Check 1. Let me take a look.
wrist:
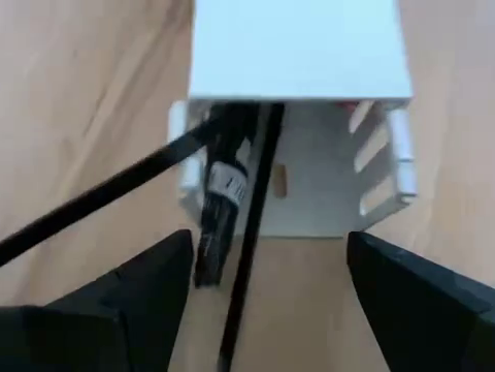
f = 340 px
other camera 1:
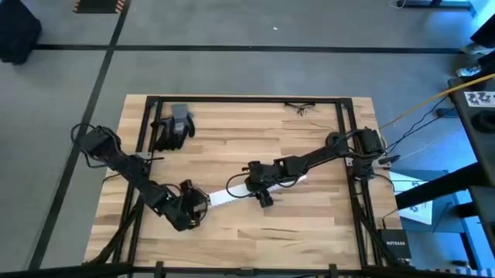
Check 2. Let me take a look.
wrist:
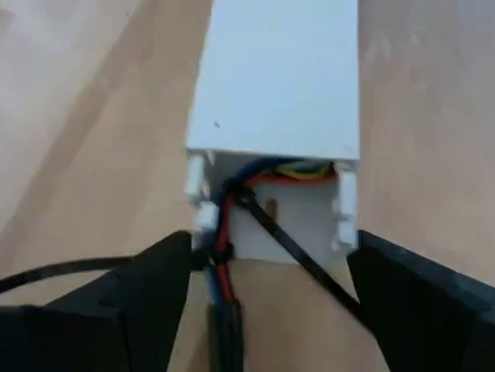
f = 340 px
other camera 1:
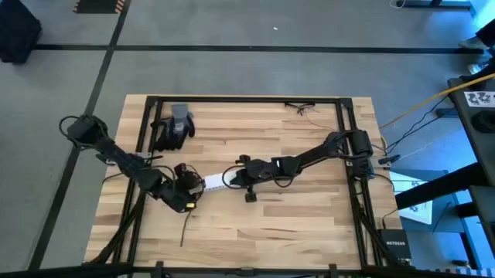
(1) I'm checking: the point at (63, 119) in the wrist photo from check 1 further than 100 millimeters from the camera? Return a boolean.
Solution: True
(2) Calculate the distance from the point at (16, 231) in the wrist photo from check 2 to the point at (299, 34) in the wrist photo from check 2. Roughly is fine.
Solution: 154 millimeters.
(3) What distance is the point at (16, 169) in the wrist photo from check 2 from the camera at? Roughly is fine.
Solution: 166 millimeters.
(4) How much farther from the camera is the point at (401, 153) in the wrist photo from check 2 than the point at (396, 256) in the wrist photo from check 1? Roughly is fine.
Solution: 86 millimeters.
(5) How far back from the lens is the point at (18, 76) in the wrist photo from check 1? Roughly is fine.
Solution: 151 millimeters.
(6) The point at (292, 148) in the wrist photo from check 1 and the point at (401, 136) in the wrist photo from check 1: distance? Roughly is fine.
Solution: 56 millimeters.
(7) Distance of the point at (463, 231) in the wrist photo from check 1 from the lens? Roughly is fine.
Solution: 143 millimeters.
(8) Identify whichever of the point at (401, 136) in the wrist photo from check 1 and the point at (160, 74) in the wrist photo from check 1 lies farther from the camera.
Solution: The point at (160, 74) in the wrist photo from check 1.
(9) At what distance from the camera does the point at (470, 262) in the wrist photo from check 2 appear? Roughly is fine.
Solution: 149 millimeters.
